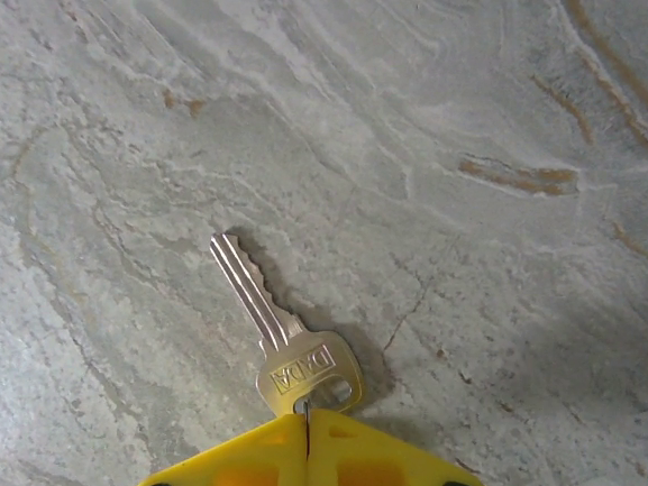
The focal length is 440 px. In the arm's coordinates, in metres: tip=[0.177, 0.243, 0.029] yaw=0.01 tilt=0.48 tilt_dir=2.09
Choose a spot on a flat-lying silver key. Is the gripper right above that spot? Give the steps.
Flat-lying silver key: at (309, 367)
Going straight down, the gripper lands at: (320, 414)
Gap right in the picture ≈ -0.003 m
Gap up in the picture ≈ 0.011 m
Picture right, in the arm's axes = (cos(yaw), sin(yaw)) = (cos(0.01), sin(0.01)) = (1.000, 0.010)
Picture up, in the arm's axes = (-sin(yaw), cos(yaw)) = (-0.010, 1.000)
Move = gap right · picture right + gap up · picture up = -0.003 · (1.000, 0.010) + 0.011 · (-0.010, 1.000) = (-0.003, 0.011) m
Target = tip + move = (0.177, 0.243) + (-0.003, 0.011) = (0.174, 0.254) m
Length of the move = √((-0.003)² + 0.011²) = 0.011 m
Lined up (within 0.02 m)? 0.011 < 0.02, so yes
